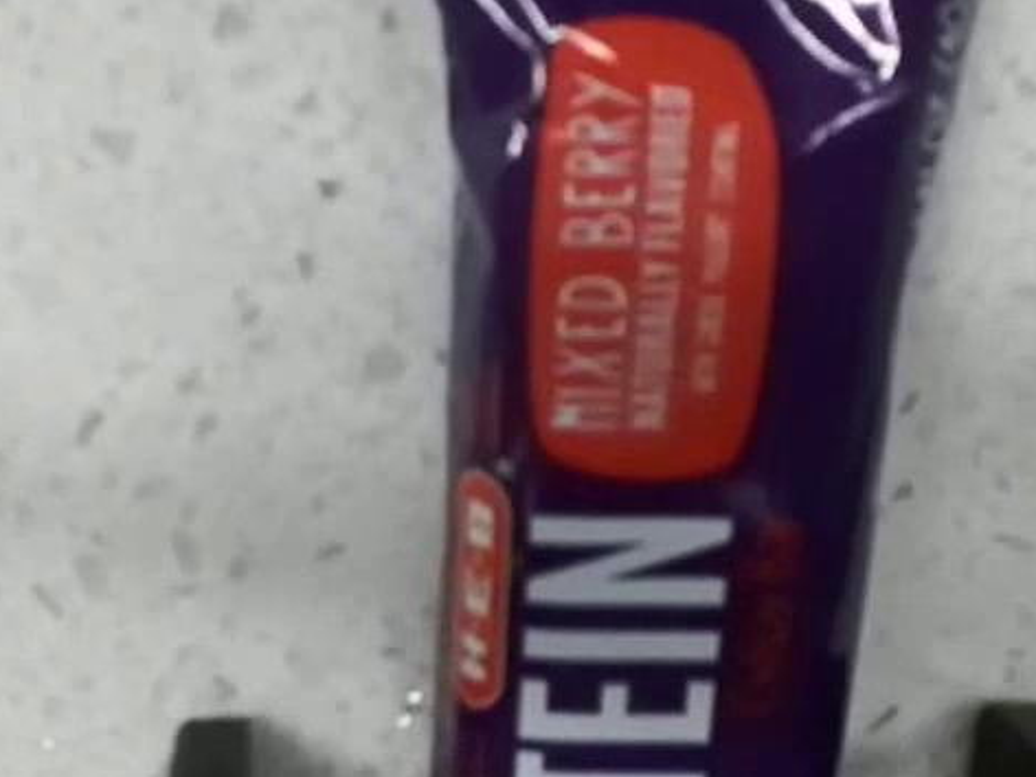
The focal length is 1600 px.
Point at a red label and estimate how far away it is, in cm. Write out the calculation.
Position in the image: (657, 154)
Edge pixels: (637, 481), (670, 19)
Span in the image = sqrt((670 - 637)**2 + (481 - 19)**2) = 463 px
Actual span ~ 3.5 cm
Depth = focal length * actual span / span in the image = 1600 * 3.5 / 463 = 12.1 cm
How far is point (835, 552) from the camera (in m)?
0.135
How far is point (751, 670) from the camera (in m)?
0.138
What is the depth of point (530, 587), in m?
0.135
